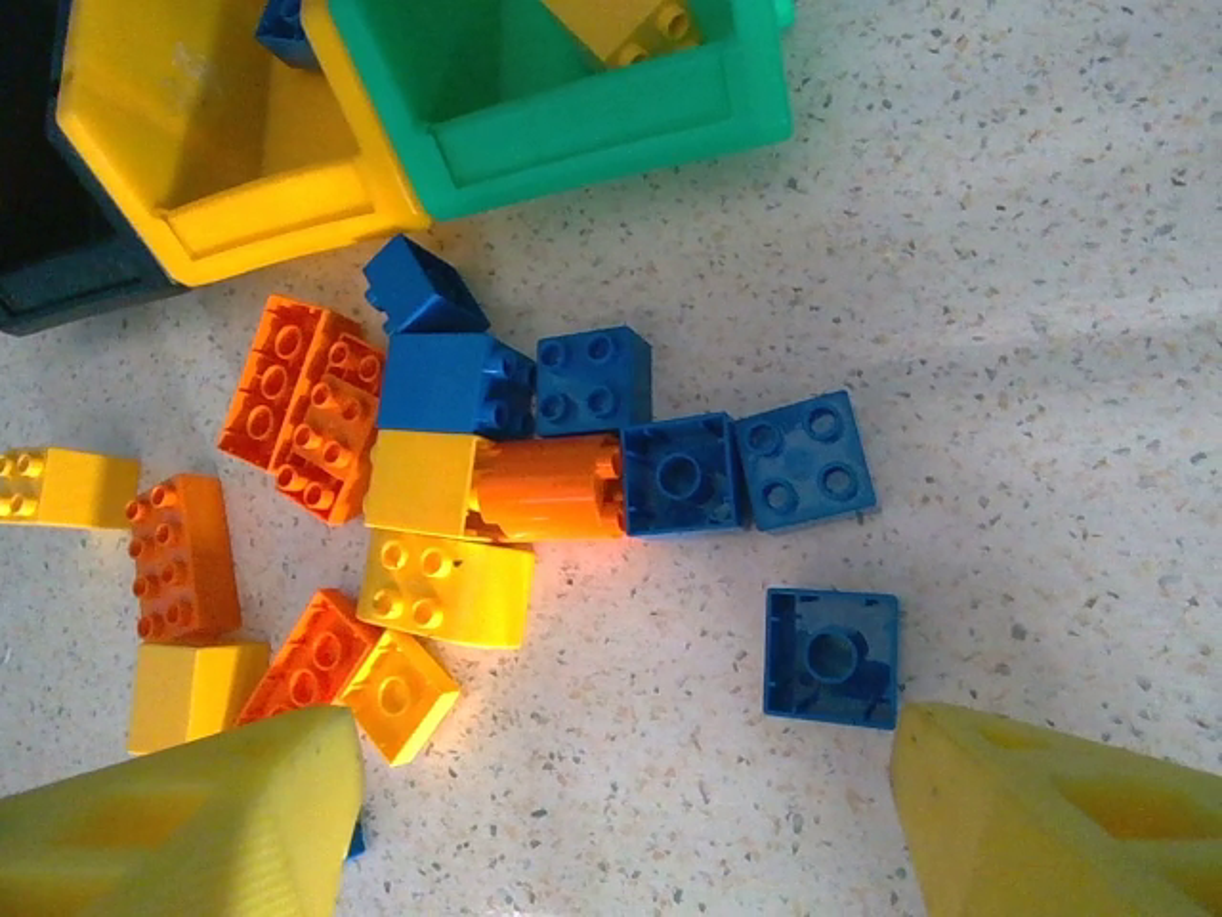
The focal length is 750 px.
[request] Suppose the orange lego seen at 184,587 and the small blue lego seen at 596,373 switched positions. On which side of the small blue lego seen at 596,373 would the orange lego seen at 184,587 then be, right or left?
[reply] right
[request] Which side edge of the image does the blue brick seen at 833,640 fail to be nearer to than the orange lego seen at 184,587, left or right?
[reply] left
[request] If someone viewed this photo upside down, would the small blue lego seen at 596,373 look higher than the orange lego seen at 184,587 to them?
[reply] no
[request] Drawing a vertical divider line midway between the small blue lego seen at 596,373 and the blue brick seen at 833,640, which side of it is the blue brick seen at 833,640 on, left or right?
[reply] right
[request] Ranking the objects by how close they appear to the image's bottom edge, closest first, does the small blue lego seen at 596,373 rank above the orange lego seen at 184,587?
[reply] no
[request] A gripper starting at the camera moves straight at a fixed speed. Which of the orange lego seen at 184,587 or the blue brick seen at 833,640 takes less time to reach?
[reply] the blue brick
